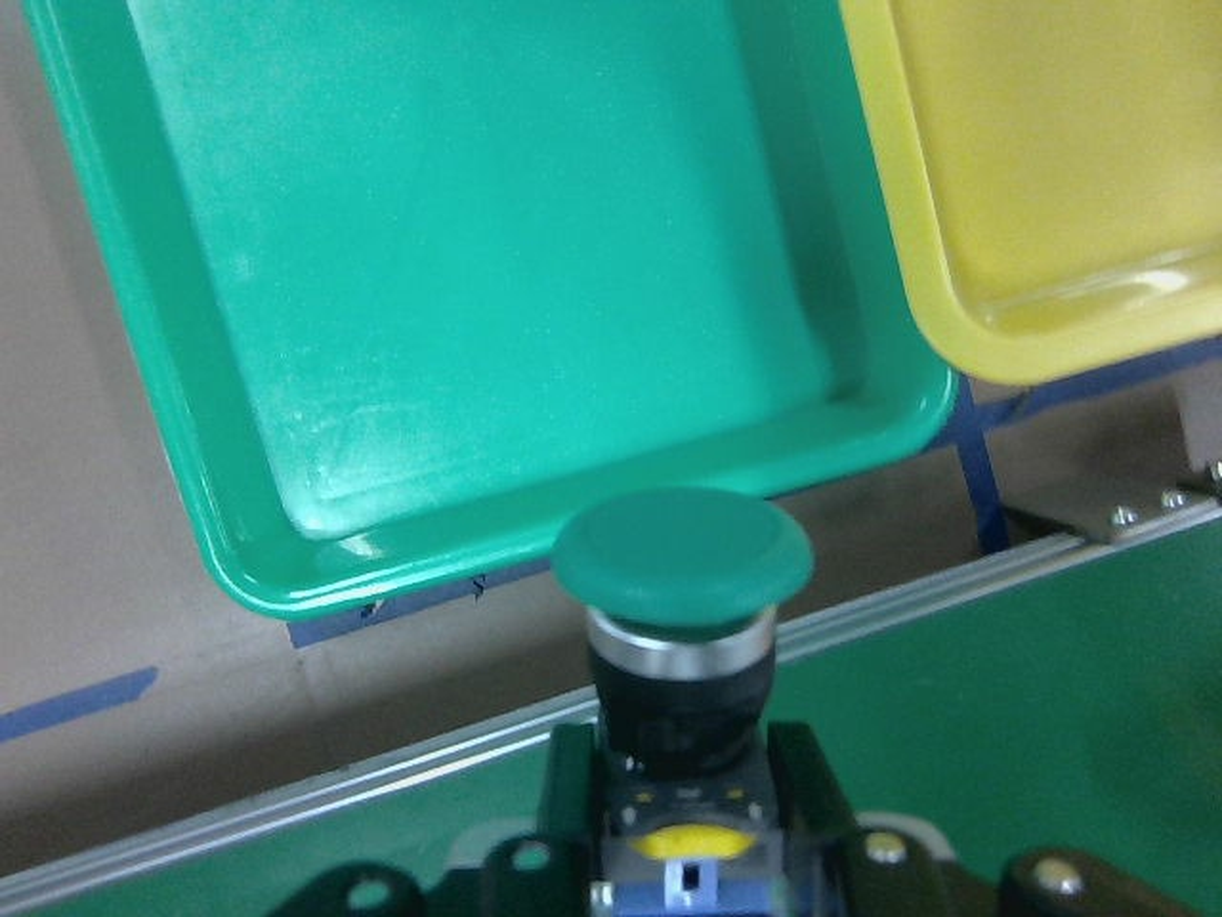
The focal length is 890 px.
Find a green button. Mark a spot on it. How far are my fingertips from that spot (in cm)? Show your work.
Where the fingertips would meet: at (680, 778), depth ≈ 16.0 cm
Green button: at (676, 558), depth ≈ 13.6 cm
Forward = object depth − fingertip depth = 13.6 − 16.0 = -2.4 cm
Right of the fingertips ≈ -0.2 cm
Down from the fingertips ≈ -4.2 cm
Distance = √(forward² + right² + down²) = √((-2.4)² + (-0.2)² + (-4.2)²) = 4.8 cm
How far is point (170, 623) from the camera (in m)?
0.313
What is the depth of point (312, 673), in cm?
31.5
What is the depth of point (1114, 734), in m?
0.250
